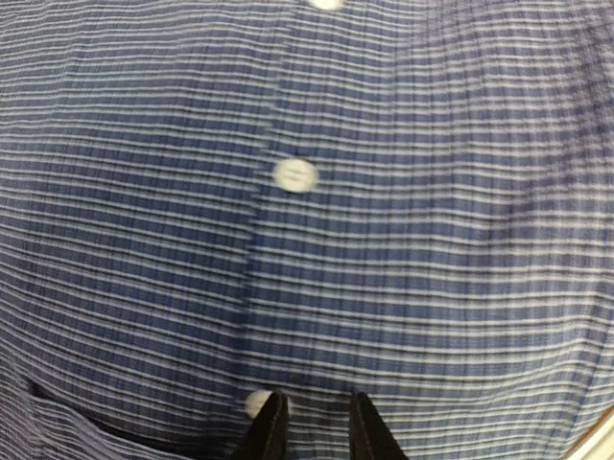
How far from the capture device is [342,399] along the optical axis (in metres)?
0.111

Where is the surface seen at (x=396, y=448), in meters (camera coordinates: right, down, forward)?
(0.019, 0.047, 0.062)

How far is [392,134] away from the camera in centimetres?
12.5

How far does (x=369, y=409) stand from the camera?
0.079 meters

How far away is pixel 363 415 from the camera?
76 mm

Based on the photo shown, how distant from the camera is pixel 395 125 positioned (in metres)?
0.126

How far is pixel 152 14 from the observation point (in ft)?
0.391

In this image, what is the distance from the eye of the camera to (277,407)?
0.265ft

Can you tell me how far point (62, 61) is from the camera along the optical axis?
115 mm

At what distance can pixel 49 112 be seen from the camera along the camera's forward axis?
0.373 ft
